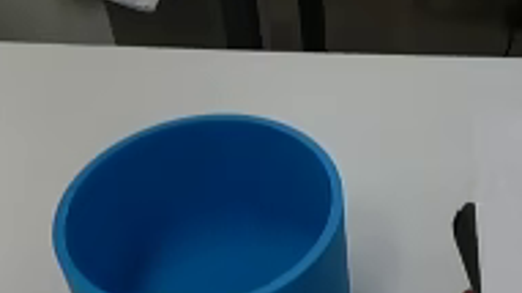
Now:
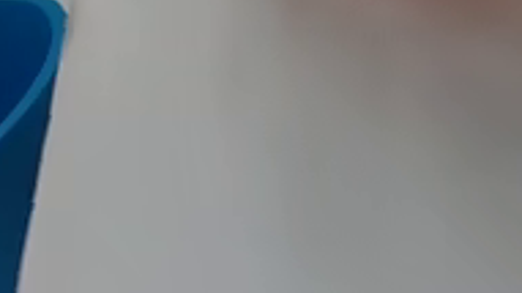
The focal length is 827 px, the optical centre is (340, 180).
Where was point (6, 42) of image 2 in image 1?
[270, 149]
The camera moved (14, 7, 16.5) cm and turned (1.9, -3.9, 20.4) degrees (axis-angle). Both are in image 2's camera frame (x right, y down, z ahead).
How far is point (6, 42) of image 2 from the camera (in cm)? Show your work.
Same point in image 1: (270, 149)
Lens distortion: small
Without the rotation = (270, 149) rotated by (-1.9, 3.9, -20.4) degrees = (324, 192)
Parallax in x = 324 - 6 = 318 px
Pixels from centre = 324 - 340 = -16 px
Depth = (focal length · move right - pixels from centre · move ahead) / parallax = (827 · 14 - (-16) · 16.5) / 318 = (11578 - (-264)) / 318 = 11842 / 318 = 37.2 cm
